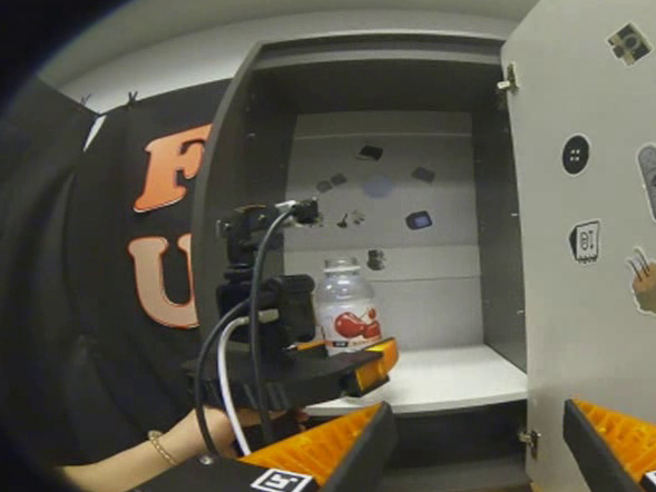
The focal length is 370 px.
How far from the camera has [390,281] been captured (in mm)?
707

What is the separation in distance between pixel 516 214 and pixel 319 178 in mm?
442

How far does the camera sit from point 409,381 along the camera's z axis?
1.545 feet

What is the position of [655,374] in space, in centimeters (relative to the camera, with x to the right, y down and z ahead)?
(19.3, 9.3, 13.4)

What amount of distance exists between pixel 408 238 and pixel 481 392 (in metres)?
0.41

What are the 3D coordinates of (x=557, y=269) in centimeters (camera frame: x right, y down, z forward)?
(20.9, 2.4, 27.5)

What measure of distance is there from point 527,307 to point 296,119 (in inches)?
26.04

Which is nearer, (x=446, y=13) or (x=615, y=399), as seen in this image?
(x=615, y=399)

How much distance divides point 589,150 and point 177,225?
914mm

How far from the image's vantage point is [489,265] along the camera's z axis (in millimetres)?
595

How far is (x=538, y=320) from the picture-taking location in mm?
317

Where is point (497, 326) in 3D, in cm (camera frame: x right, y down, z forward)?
(28.7, 16.1, 54.6)

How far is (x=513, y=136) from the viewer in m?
0.38

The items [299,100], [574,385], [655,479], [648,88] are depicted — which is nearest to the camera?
[655,479]

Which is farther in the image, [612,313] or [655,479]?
[612,313]

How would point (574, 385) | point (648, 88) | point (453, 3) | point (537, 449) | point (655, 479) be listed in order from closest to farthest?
point (655, 479)
point (648, 88)
point (574, 385)
point (537, 449)
point (453, 3)

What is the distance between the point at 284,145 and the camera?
713 millimetres

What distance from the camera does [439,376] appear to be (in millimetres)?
471

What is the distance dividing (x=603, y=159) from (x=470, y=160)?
0.55 metres

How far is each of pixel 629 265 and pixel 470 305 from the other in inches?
20.72

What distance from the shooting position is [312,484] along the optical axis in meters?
0.08

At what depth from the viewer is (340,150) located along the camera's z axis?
0.76 metres

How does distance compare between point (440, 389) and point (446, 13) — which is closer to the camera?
point (440, 389)
